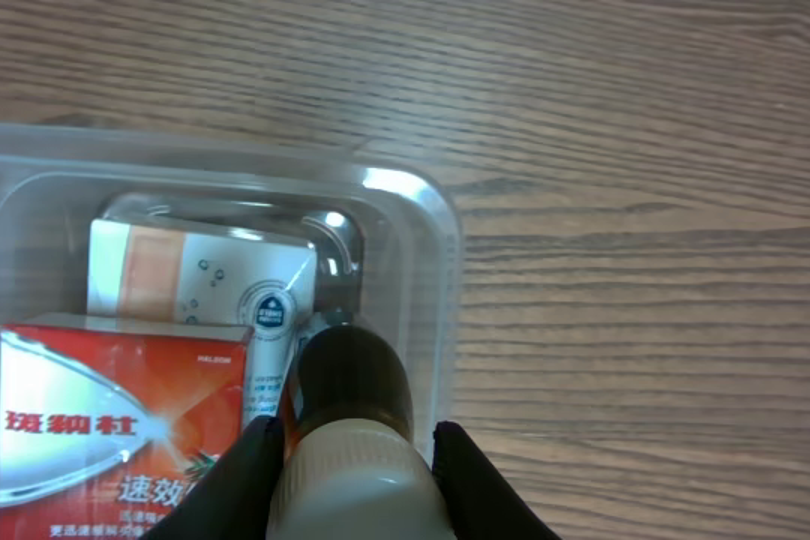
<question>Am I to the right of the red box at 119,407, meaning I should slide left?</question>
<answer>Yes</answer>
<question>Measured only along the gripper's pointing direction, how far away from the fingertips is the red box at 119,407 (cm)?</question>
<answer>Roughly 4.0 cm</answer>
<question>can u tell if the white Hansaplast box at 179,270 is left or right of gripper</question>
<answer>Left</answer>
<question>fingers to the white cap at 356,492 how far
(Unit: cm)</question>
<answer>Roughly 2.4 cm</answer>
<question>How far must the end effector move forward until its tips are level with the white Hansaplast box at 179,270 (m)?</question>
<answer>Roughly 0.076 m</answer>
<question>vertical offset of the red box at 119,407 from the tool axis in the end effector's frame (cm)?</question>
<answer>Down by 2.7 cm</answer>
